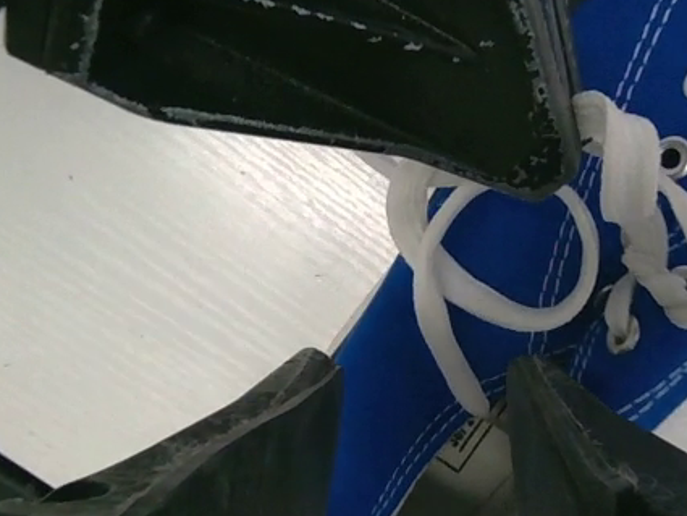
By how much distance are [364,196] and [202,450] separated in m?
0.119

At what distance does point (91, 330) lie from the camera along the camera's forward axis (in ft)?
0.787

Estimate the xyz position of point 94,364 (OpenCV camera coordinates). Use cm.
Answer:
(-8.2, 3.6, 24.3)

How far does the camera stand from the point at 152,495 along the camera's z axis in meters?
0.078

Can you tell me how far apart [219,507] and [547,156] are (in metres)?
0.073

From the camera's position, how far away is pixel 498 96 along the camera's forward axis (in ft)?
0.338

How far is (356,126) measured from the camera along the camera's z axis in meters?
0.111

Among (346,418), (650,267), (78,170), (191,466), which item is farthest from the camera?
(78,170)

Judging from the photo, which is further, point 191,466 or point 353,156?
point 353,156

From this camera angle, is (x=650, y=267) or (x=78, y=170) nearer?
(x=650, y=267)

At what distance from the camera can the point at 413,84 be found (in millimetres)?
105

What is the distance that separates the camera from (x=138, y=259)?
0.228 m

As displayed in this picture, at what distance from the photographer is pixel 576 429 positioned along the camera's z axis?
0.320 feet

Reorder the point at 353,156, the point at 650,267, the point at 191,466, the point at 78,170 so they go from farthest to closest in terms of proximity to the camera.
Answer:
the point at 78,170 → the point at 353,156 → the point at 650,267 → the point at 191,466

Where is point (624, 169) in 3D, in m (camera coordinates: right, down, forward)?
(0.045, -0.014, 0.106)

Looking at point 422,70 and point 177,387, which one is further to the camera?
point 177,387

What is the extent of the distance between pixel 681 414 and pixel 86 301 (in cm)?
19.0

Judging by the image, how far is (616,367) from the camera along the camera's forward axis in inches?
5.38

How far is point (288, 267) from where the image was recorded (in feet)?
0.708

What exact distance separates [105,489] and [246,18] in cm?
6.4

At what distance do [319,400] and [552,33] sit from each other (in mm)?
72

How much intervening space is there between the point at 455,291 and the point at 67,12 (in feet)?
0.332

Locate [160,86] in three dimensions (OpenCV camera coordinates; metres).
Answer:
(-0.025, -0.023, 0.100)
